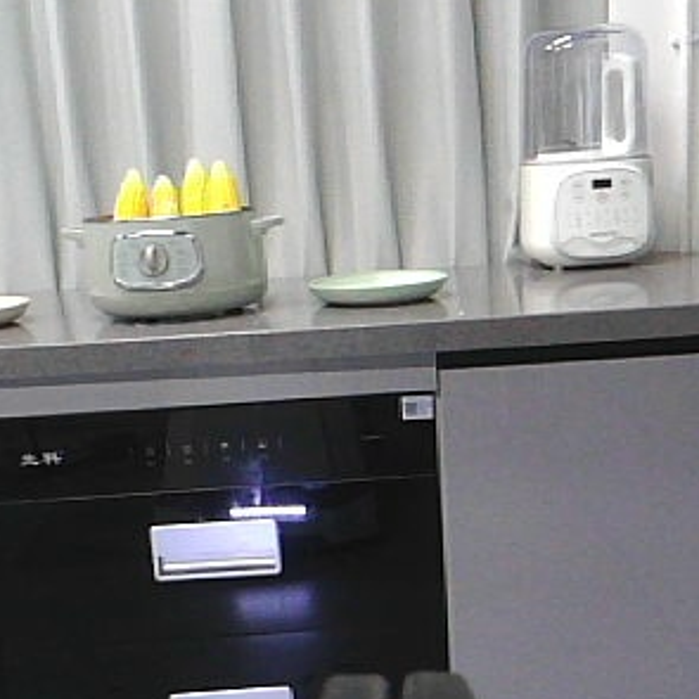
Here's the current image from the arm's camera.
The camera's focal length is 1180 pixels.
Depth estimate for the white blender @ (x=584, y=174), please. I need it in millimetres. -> Estimated at 1787 millimetres.
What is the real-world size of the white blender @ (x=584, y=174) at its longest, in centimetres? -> Somewhere around 36 centimetres.
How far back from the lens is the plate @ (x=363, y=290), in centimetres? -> Its depth is about 155 centimetres.
